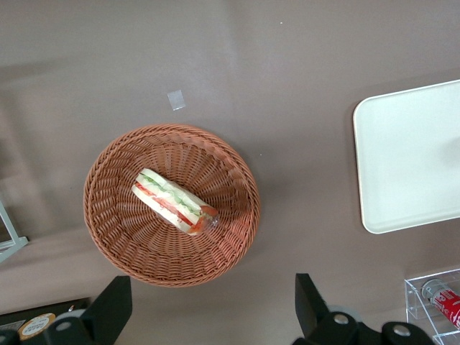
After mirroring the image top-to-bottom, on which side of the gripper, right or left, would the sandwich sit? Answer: left
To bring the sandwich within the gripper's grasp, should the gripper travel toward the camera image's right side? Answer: no
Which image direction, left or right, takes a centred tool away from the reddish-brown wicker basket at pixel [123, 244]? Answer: right
